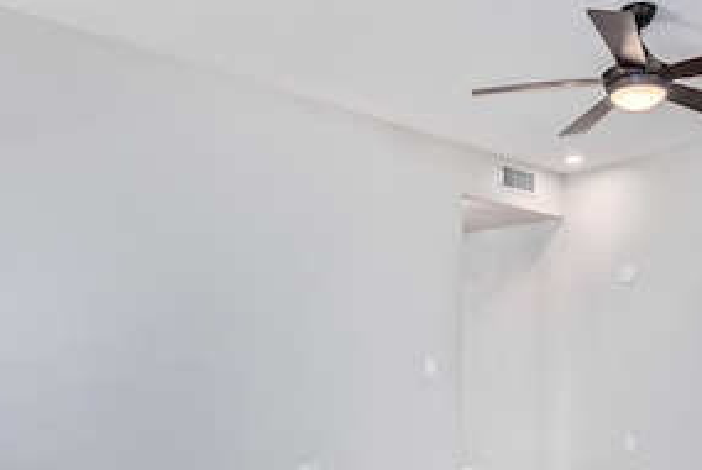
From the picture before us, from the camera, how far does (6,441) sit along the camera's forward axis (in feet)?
10.2

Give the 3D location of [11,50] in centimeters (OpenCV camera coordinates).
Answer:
(-131, -70, 339)

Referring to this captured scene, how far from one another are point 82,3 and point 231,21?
0.55 m

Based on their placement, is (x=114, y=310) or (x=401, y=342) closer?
(x=114, y=310)

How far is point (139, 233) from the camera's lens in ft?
11.7

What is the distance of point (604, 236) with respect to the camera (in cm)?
520

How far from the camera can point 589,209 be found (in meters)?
5.33

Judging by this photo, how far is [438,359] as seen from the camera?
4.53 metres

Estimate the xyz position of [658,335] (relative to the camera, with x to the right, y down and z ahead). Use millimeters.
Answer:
(2141, 683, 4719)

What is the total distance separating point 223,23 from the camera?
3382 mm

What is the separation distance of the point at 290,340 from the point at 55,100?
1.49 meters

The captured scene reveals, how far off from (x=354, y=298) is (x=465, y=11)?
1774 mm

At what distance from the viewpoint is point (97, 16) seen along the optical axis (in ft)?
11.2

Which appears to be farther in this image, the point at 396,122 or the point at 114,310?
the point at 396,122

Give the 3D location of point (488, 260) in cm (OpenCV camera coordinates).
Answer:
(119, 23, 613)

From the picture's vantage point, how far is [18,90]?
3.38 metres

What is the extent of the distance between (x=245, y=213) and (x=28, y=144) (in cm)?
97

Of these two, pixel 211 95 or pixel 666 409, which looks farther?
pixel 666 409

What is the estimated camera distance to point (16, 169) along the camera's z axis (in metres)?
3.32

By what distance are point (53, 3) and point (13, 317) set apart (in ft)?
4.11

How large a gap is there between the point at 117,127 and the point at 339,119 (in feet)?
3.99
